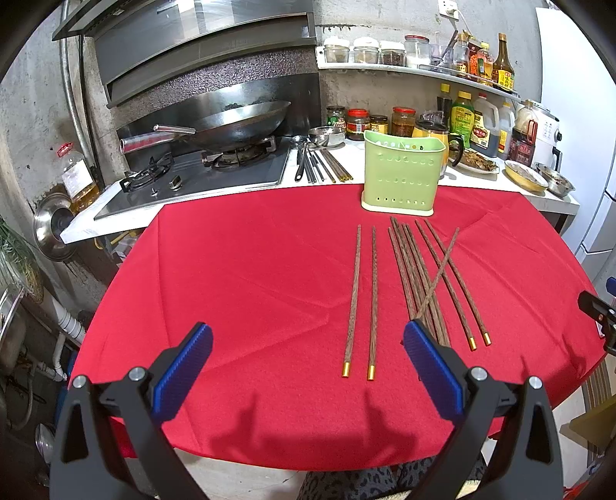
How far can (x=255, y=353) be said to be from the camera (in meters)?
0.243

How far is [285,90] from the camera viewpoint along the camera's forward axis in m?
0.686

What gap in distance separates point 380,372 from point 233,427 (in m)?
0.159

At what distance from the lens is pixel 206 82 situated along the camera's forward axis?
2.105ft

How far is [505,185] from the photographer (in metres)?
0.491

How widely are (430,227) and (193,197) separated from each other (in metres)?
0.533

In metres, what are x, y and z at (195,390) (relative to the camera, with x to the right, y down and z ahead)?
(-0.123, 0.144, 0.210)

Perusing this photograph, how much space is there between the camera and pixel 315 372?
22.3cm

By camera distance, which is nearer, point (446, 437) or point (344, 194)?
point (446, 437)

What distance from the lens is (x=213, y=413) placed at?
0.631ft

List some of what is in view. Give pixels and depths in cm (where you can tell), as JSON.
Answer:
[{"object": "wok", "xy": [230, 123]}, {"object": "red tablecloth", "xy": [246, 277], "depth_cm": 32.7}, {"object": "chopsticks", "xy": [417, 277], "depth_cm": 29.3}, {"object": "green holder", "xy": [400, 177], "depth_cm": 36.2}]

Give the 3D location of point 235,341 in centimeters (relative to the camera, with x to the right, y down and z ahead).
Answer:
(-8.3, 9.6, 25.5)

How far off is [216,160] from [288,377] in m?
0.670

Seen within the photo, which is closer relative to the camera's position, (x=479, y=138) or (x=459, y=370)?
(x=459, y=370)

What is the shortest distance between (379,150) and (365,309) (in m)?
0.246

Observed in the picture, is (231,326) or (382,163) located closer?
(231,326)

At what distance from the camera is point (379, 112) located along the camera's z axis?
2.387 ft

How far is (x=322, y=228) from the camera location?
391mm
